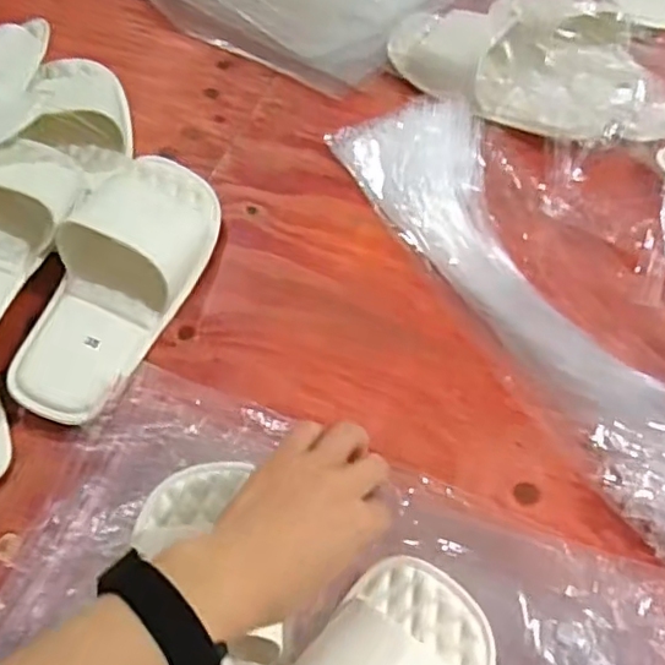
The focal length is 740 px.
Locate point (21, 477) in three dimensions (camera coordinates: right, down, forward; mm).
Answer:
(-216, 100, 506)

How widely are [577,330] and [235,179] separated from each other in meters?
0.318

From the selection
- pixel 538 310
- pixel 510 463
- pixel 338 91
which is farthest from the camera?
pixel 338 91

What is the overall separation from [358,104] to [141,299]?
0.293 m

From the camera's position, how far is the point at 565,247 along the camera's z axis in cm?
61.6

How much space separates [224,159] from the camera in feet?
2.214

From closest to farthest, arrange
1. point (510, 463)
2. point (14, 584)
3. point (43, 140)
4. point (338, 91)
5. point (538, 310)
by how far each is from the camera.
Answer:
point (14, 584) < point (510, 463) < point (538, 310) < point (43, 140) < point (338, 91)

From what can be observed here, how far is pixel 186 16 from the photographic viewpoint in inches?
30.22

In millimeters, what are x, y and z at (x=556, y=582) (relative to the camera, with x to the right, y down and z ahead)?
(137, 152, 452)

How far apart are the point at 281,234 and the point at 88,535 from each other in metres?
0.286

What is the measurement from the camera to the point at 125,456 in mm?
496

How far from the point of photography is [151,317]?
57.2 centimetres

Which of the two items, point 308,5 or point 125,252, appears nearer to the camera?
point 125,252

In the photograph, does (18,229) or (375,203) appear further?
(375,203)

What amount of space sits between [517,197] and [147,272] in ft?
1.051

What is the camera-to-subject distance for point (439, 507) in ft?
1.553

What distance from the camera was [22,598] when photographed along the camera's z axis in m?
0.438

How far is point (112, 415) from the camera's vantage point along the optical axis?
1.699 ft

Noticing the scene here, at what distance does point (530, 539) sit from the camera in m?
0.460

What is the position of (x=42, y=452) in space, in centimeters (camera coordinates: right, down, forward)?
(-20.4, 8.4, 51.4)

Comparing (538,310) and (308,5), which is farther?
(308,5)

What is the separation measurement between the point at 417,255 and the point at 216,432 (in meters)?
0.220

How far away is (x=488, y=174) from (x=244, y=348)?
268 millimetres
